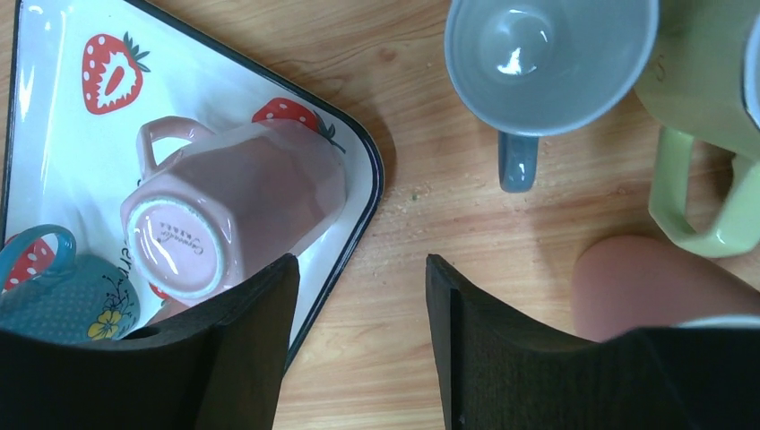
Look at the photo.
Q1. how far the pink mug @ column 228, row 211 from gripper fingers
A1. Approximately 2.2 inches.

